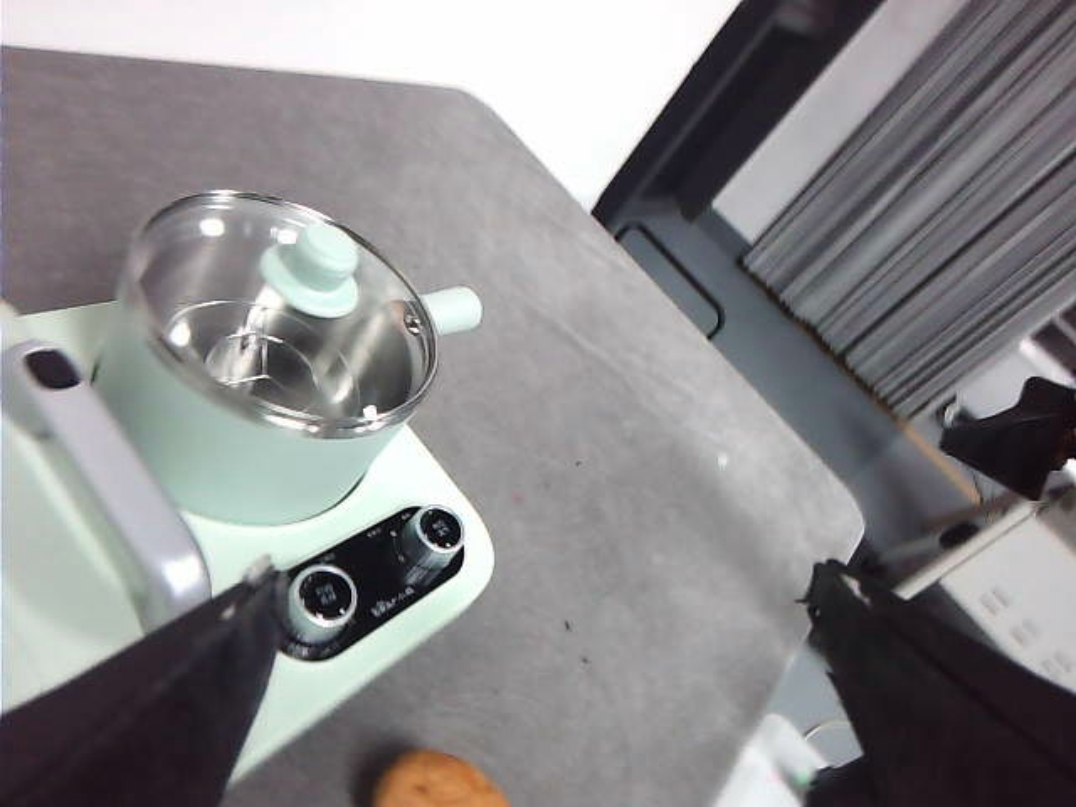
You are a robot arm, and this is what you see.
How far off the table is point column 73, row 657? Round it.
Approx. 9 cm.

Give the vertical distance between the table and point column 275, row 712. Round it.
Approx. 6 cm.

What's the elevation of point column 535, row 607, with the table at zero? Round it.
Approx. 0 cm.

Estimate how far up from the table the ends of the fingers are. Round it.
Approx. 32 cm.

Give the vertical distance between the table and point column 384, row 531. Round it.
Approx. 6 cm.

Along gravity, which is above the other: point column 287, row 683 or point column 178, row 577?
Point column 178, row 577.

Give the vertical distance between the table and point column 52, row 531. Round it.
Approx. 9 cm.

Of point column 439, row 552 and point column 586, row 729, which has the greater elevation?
Point column 439, row 552.

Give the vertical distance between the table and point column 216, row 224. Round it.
Approx. 15 cm.

